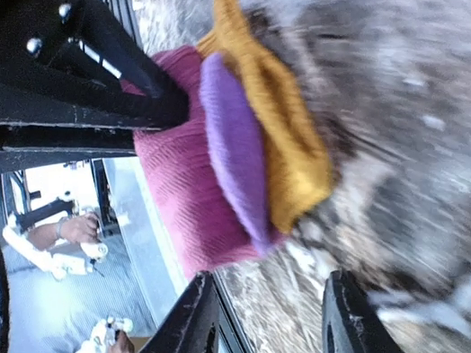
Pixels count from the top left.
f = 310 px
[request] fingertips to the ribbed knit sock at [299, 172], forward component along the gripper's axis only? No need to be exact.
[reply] 0.02 metres in the pointing direction.
